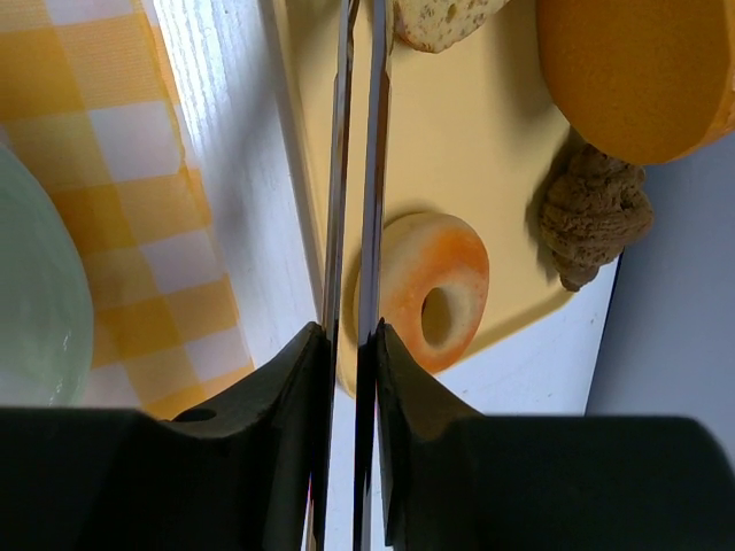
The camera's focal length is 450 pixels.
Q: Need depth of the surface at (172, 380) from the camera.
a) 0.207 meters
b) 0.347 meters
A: a)
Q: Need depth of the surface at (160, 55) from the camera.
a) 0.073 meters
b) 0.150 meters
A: b)
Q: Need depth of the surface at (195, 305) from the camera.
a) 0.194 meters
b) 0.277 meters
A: a)
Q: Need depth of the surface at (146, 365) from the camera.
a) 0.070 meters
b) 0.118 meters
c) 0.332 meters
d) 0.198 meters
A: d)
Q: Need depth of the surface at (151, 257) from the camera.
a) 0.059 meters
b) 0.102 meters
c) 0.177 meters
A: c)
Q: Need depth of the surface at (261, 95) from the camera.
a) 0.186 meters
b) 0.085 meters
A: a)
